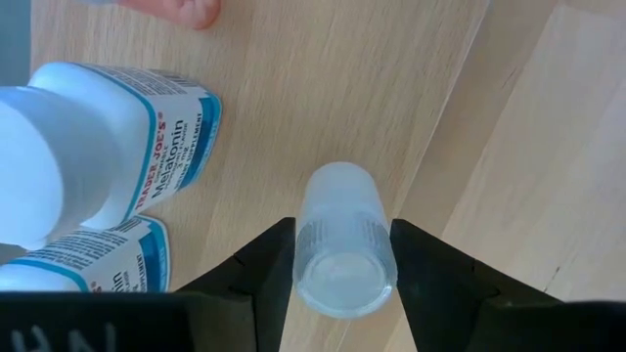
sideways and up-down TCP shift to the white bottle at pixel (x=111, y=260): Left: 0.102 m and down: 0.028 m.
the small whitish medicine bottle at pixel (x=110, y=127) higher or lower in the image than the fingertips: Higher.
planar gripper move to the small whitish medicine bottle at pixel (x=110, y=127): Left: 0.074 m and up: 0.037 m.
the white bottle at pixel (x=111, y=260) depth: 0.141 m.
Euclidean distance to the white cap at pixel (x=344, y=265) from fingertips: 0.023 m.
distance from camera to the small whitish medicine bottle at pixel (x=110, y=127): 0.097 m.
